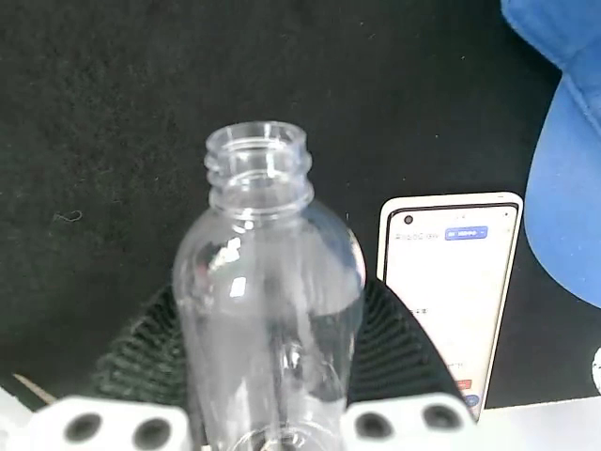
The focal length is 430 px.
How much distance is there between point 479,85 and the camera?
0.204 m

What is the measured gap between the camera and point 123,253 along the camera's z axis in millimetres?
217

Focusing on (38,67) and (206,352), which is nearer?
(206,352)

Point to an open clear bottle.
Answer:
(263, 254)

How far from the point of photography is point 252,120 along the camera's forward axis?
19.9 cm

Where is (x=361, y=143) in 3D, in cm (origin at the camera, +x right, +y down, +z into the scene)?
(3.2, -3.7, 20.8)

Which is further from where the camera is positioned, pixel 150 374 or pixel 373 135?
pixel 373 135

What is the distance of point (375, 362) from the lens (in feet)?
0.308

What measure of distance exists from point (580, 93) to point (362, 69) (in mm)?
99

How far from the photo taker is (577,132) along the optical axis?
0.212 metres

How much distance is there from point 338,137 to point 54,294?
0.166 meters

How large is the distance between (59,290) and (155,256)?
53 mm

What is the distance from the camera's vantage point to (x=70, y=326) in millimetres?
229

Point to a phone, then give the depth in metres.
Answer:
[452,291], 0.239 metres

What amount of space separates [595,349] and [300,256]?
0.264 m

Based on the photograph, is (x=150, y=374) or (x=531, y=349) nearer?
(x=150, y=374)

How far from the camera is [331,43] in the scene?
0.191 metres

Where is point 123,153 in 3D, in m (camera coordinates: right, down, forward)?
(-0.080, -0.031, 0.199)

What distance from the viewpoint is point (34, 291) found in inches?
8.64
